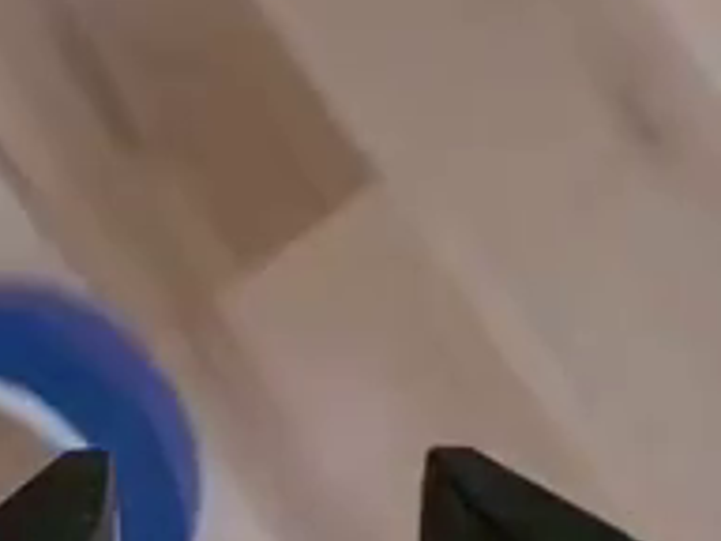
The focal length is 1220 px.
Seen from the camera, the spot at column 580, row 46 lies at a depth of 0.172 m.
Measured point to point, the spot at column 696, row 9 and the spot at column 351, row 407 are 0.072 m apart.
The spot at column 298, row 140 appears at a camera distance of 0.170 m.
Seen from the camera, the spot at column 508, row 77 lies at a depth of 0.172 m.
